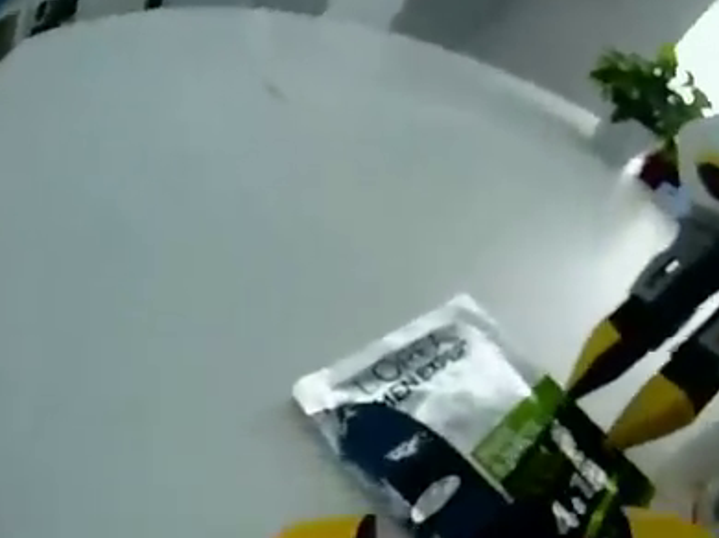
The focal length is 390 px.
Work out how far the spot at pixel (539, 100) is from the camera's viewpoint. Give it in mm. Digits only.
956
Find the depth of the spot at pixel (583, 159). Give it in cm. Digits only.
62.7
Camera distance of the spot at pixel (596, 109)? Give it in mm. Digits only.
1962
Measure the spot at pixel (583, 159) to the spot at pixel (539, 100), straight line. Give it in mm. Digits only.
436
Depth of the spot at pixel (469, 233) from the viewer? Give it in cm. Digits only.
26.6
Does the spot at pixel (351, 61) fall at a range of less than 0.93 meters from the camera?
yes
